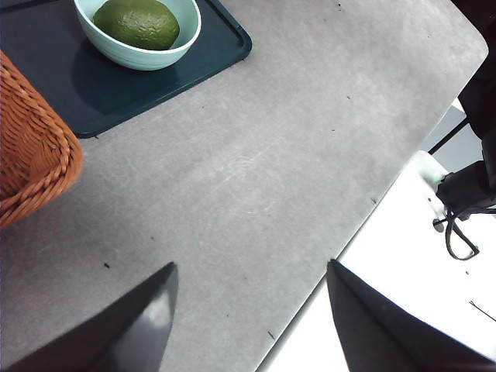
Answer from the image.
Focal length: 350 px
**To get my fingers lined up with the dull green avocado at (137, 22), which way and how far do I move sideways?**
left by 11.4 centimetres

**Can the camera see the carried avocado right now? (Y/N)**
N

